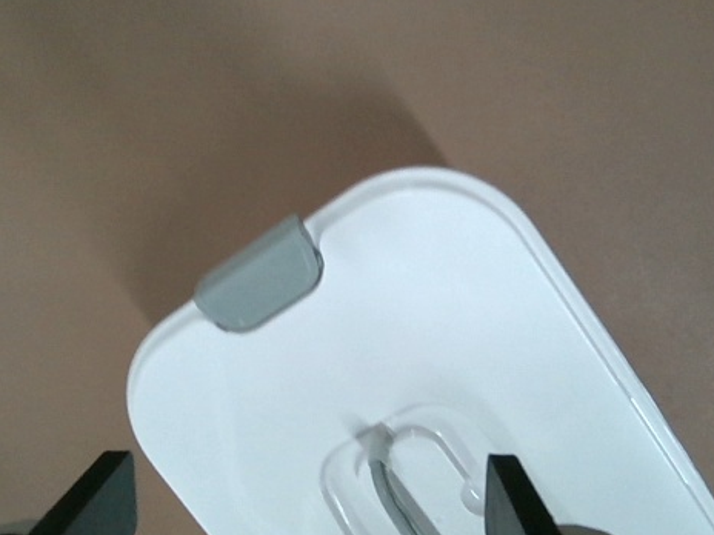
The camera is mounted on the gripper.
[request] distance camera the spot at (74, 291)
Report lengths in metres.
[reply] 0.468 metres.
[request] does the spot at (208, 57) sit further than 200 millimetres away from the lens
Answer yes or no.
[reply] Yes.
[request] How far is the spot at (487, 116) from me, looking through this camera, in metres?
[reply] 0.403 metres.
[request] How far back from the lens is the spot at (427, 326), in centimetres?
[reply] 28.2 centimetres.
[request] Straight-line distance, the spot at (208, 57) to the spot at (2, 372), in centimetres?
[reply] 31.6 centimetres.
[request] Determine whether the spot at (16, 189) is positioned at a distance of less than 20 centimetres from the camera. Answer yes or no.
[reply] No.
